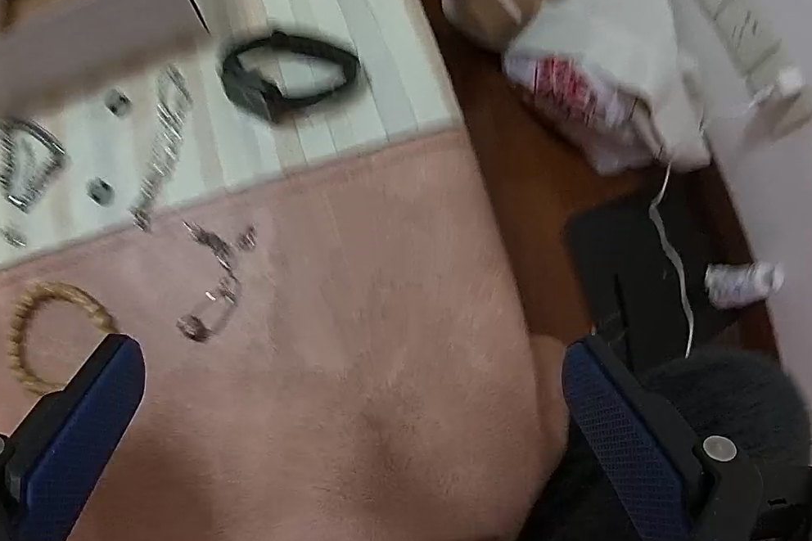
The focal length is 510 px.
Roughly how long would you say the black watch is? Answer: around 7.4 cm
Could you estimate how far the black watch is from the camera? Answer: around 25.3 cm
